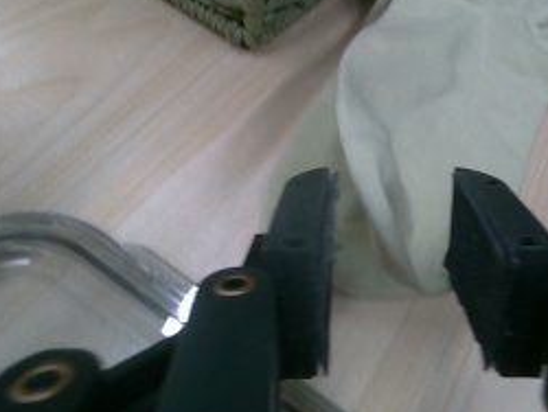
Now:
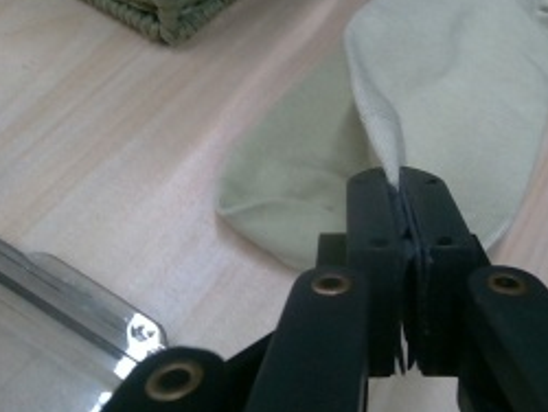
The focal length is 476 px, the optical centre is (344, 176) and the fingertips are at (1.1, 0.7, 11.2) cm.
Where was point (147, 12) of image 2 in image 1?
[233, 17]
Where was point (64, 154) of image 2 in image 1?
[154, 151]
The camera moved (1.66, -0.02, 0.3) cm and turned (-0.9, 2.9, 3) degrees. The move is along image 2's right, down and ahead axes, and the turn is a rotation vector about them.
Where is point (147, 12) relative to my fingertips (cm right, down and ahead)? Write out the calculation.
In image 1: (233, 17)
Lens distortion: small
Without the rotation = (233, 17) rotated by (0.9, -2.9, -3) degrees = (198, 13)
Disparity in x = 198 - 147 = 51 px
Pixels from centre = 198 - 344 = -146 px
Depth = (focal length * move right - pixels from centre * move ahead) / disparity = (476 * 1.66 - (-146) * 0.3) / 51 = (790.16 - (-43.8)) / 51 = 833.96 / 51 = 16.4 cm
Right of the camera = (x - centre x) * depth / focal length = (147 - 344) * 16.4 / 476 = -6.8 cm
Down from the camera = (y - centre y) * depth / focal length = (12 - 176) * 16.4 / 476 = -5.7 cm
From the fingertips = (right, down, depth) - fingertips = (-6.8, -5.7, 16.4) - (1.1, 0.7, 11.2) = (-7.9, -6.4, 5.2) cm
Between the fingers? no
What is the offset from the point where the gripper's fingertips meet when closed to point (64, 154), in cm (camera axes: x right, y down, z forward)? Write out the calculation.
In image 1: (154, 151)
Lens distortion: small
Without the rotation = (154, 151) rotated by (0.9, -2.9, -3) degrees = (124, 154)
Disparity in x = 124 - 64 = 60 px
Pixels from centre = 124 - 344 = -220 px
Depth = (focal length * move right - pixels from centre * move ahead) / disparity = (476 * 1.66 - (-220) * 0.3) / 60 = (790.16 - (-66)) / 60 = 856.16 / 60 = 14.3 cm
Right of the camera = (x - centre x) * depth / focal length = (64 - 344) * 14.3 / 476 = -8.4 cm
Down from the camera = (y - centre y) * depth / focal length = (154 - 176) * 14.3 / 476 = -0.7 cm
From the fingertips = (right, down, depth) - fingertips = (-8.4, -0.7, 14.3) - (1.1, 0.7, 11.2) = (-9.5, -1.4, 3.1) cm
Between the fingers? no
